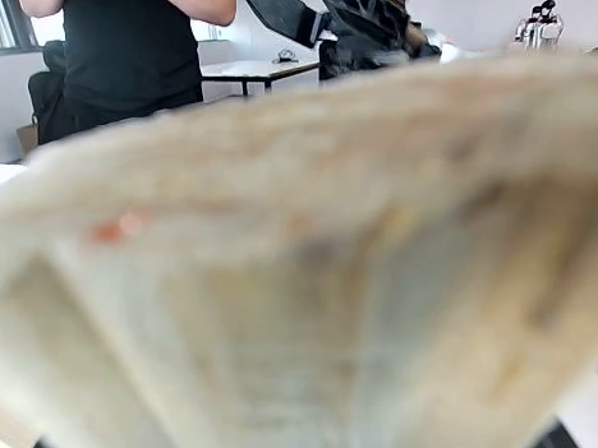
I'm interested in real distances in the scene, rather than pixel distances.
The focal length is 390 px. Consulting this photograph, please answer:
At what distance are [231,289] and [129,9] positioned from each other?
1193 millimetres

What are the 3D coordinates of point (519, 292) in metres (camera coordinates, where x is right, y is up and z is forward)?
(0.024, -0.008, 0.042)

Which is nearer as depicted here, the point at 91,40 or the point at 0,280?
the point at 0,280

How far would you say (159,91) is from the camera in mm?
1088

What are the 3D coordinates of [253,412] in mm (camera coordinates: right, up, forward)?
(-5, -22, 43)

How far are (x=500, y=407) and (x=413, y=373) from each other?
13 mm

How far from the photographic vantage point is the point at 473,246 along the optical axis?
0.041 metres

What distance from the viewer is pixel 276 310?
4.1 cm

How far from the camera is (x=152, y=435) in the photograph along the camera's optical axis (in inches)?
1.82

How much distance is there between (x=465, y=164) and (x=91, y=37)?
1.222m

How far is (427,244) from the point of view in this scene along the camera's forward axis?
4.0 centimetres

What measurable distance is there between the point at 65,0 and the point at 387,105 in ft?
4.174

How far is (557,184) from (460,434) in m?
0.031

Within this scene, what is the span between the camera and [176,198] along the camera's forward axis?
4.5 centimetres

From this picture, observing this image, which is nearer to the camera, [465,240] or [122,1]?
[465,240]

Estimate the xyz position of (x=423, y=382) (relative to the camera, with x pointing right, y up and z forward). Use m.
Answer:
(0.014, -0.018, 0.043)

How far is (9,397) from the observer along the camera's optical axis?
44mm

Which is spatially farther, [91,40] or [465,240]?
[91,40]

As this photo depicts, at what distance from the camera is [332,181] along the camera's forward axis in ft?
0.148

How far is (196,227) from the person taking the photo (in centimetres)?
4.2
